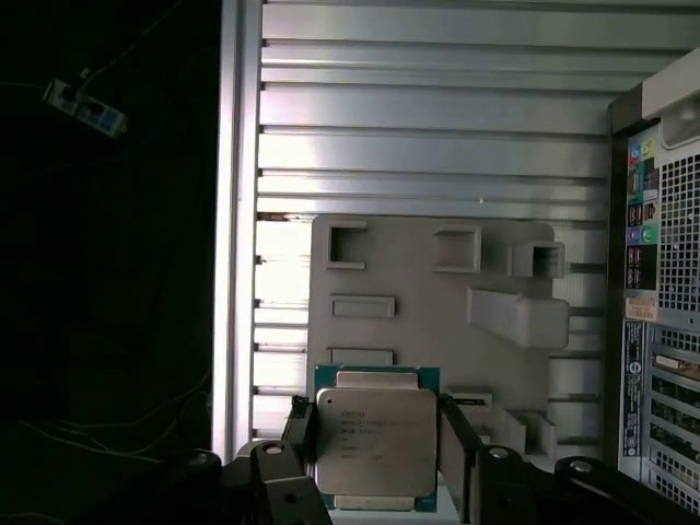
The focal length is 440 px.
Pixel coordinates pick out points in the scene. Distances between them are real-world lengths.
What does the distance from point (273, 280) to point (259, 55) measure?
0.672ft

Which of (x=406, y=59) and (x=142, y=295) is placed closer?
(x=406, y=59)

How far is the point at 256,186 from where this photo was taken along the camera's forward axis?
39.3cm

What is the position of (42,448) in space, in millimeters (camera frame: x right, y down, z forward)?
(-878, 512, 1231)

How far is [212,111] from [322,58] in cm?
93.5

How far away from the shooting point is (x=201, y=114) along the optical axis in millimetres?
1214

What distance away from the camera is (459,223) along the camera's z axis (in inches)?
15.25

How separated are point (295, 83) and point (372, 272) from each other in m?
0.185

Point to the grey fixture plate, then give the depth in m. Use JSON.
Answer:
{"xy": [427, 275], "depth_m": 0.383}

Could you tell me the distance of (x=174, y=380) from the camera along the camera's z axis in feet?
4.016

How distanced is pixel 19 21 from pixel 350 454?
1.612m

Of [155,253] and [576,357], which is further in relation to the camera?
[155,253]

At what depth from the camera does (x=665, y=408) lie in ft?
1.134

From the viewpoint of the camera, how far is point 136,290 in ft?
3.991

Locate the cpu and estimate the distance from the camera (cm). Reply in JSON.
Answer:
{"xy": [374, 428], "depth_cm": 14.9}

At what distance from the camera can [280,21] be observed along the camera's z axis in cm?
39.0

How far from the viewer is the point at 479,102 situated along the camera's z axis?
0.389 meters

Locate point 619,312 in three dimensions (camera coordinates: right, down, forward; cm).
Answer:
(23.6, 3.6, 37.3)
